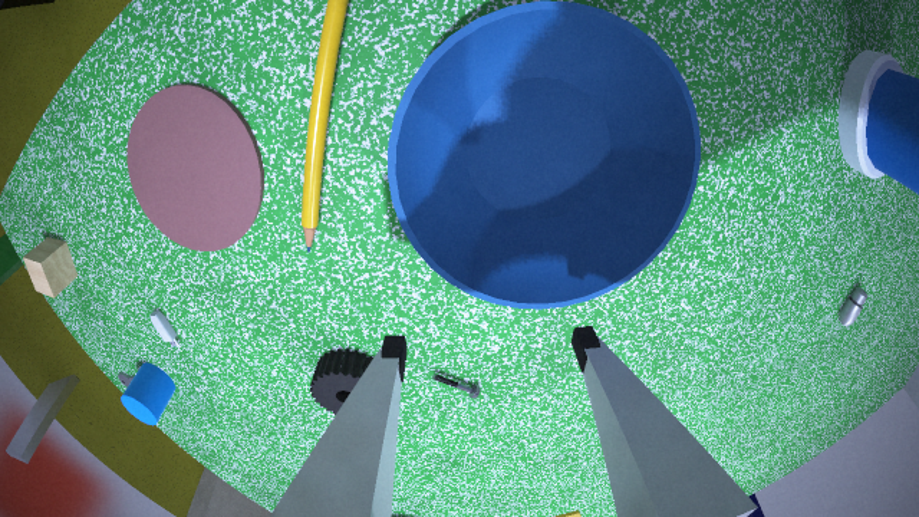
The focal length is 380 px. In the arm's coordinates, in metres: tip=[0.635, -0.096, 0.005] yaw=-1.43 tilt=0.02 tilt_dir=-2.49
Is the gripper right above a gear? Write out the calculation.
Gear: at (338, 376)
Going straight down, the gripper lands at: (484, 297)
Error right in the image ≈ -0.084 m
Error up in the image ≈ -0.067 m
Image right, in the arm's axes = (cos(yaw), sin(yaw)) = (cos(-1.43), sin(-1.43)) = (0.140, -0.990)
Image up, in the arm's axes = (-sin(yaw), cos(yaw)) = (0.990, 0.140)
Move = error right * image right + error up * image up = -0.084 * (0.140, -0.990) + (-0.067) * (0.990, 0.140) = (-0.078, 0.074) m
Goal = tip + move = (0.635, -0.096) + (-0.078, 0.074) = (0.557, -0.022) m
Length of the move = sqrt((-0.078)^2 + 0.074^2) = 0.108 m
Lined up (within 0.02 m)? 0.108 >= 0.02, so no
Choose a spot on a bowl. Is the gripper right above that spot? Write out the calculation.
Bowl: at (543, 155)
Going straight down, the gripper lands at: (484, 297)
Error right in the image ≈ 0.030 m
Error up in the image ≈ 0.051 m
Image right, in the arm's axes = (cos(yaw), sin(yaw)) = (cos(-1.43), sin(-1.43)) = (0.140, -0.990)
Image up, in the arm's axes = (-sin(yaw), cos(yaw)) = (0.990, 0.140)
Move = error right * image right + error up * image up = 0.030 * (0.140, -0.990) + 0.051 * (0.990, 0.140) = (0.055, -0.023) m
Goal = tip + move = (0.635, -0.096) + (0.055, -0.023) = (0.690, -0.119) m
Length of the move = sqrt(0.055^2 + (-0.023)^2) = 0.060 m
Lined up (within 0.02 m)? 0.060 >= 0.02, so no
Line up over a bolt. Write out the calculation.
Bolt: at (471, 389)
Going straight down, the gripper lands at: (484, 297)
Error right in the image ≈ -0.005 m
Error up in the image ≈ -0.099 m
Image right, in the arm's axes = (cos(yaw), sin(yaw)) = (cos(-1.43), sin(-1.43)) = (0.140, -0.990)
Image up, in the arm's axes = (-sin(yaw), cos(yaw)) = (0.990, 0.140)
Move = error right * image right + error up * image up = -0.005 * (0.140, -0.990) + (-0.099) * (0.990, 0.140) = (-0.099, -0.009) m
Goal = tip + move = (0.635, -0.096) + (-0.099, -0.009) = (0.536, -0.105) m
Length of the move = sqrt((-0.099)^2 + (-0.009)^2) = 0.099 m
Already lined up (within 0.02 m)? 0.099 >= 0.02, so no
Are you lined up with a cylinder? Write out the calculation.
Cylinder: at (148, 394)
Going straight down, the gripper lands at: (484, 297)
Error right in the image ≈ -0.264 m
Error up in the image ≈ -0.099 m
Image right, in the arm's axes = (cos(yaw), sin(yaw)) = (cos(-1.43), sin(-1.43)) = (0.140, -0.990)
Image up, in the arm's axes = (-sin(yaw), cos(yaw)) = (0.990, 0.140)
Move = error right * image right + error up * image up = -0.264 * (0.140, -0.990) + (-0.099) * (0.990, 0.140) = (-0.135, 0.248) m
Goal = tip + move = (0.635, -0.096) + (-0.135, 0.248) = (0.500, 0.152) m
Length of the move = sqrt((-0.135)^2 + 0.248^2) = 0.282 m
Lined up (within 0.02 m)? 0.282 >= 0.02, so no
